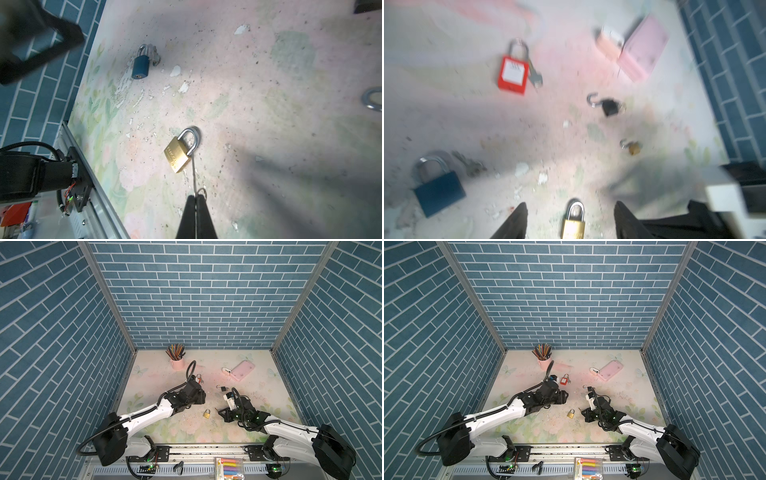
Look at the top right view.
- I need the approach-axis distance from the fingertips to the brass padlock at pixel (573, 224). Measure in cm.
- Approx. 6.3 centimetres.
